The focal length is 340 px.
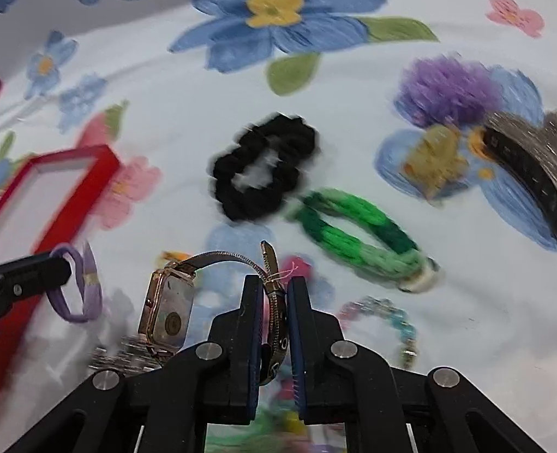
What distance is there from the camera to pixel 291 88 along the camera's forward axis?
0.28m

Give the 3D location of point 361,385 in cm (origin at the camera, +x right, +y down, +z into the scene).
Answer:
(1.8, 3.5, 6.6)

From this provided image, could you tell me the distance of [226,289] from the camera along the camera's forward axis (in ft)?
0.63

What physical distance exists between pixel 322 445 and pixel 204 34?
0.45 metres

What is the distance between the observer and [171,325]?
0.440 feet

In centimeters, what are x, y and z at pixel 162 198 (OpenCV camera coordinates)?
(-8.9, -2.0, 24.6)

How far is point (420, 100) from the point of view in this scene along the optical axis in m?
0.22

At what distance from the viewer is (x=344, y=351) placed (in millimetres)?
77

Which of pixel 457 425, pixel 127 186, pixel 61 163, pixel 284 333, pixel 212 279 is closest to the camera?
pixel 457 425

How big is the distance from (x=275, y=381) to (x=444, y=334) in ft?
0.28

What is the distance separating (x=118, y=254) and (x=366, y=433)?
0.22 meters

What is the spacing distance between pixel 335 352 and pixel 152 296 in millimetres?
83

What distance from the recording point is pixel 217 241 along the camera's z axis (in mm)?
212

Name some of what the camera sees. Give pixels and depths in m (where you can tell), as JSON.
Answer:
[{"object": "black scrunchie", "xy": [261, 172], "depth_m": 0.220}, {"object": "purple pompom", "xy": [447, 91], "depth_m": 0.212}, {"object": "green braided band", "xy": [359, 241]}, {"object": "rose-gold wristwatch", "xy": [169, 317], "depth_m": 0.134}]

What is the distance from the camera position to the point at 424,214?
187mm

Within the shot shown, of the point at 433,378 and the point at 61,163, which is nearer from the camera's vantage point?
the point at 433,378

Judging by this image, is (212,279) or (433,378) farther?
(212,279)

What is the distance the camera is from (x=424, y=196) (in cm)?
19.4
